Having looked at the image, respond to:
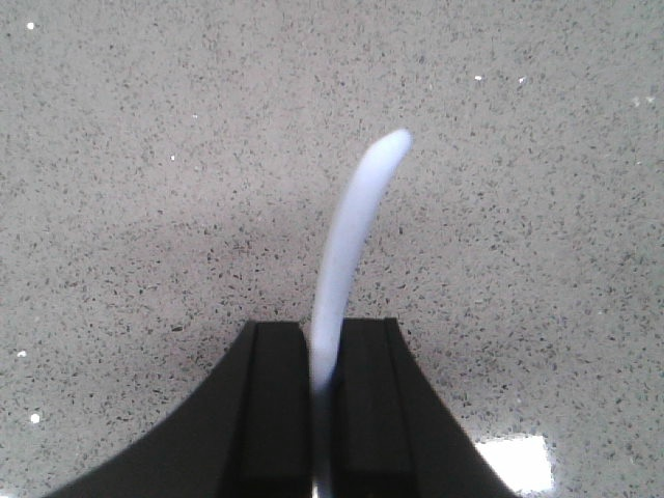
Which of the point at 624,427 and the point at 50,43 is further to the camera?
the point at 50,43

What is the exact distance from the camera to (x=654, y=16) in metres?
0.320

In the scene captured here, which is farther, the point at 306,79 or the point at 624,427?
the point at 306,79

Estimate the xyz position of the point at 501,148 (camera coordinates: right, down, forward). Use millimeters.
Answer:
(106, -45, 301)

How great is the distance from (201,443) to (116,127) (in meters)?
0.285

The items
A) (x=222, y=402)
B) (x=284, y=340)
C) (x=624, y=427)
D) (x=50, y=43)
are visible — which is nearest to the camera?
(x=222, y=402)

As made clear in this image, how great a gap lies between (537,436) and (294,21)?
0.912 ft

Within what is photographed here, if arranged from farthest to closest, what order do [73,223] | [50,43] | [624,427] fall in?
[50,43] → [73,223] → [624,427]

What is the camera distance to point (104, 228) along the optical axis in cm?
29.9

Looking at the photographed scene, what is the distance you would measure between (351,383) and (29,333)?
0.842ft

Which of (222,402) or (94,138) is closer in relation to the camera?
(222,402)

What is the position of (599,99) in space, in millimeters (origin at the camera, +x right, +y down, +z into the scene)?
(165, -75, 306)

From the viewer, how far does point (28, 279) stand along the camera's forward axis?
0.293m

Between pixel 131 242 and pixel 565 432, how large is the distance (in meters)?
0.252

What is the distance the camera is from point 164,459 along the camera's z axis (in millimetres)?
67

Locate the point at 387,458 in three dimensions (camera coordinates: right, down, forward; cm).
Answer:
(0.9, 3.2, 7.2)

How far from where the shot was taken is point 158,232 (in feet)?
0.972

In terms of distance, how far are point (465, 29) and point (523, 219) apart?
127 mm

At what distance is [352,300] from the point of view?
28.0cm

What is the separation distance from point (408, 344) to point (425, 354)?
10 millimetres

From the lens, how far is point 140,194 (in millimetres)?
304

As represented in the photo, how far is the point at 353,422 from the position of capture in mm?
80

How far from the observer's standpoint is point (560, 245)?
0.284 metres
